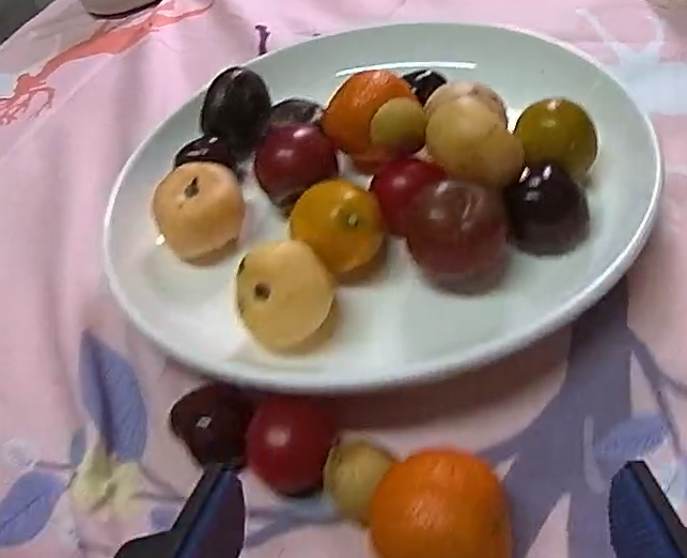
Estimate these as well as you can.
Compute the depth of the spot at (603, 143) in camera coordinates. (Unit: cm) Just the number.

28.5

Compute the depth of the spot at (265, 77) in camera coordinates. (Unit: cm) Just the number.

37.3

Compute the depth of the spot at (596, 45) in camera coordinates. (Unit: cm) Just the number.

37.6

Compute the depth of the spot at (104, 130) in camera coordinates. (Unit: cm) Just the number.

43.0

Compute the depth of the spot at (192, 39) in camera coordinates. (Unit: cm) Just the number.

50.7

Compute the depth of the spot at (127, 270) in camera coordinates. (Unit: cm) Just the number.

28.0

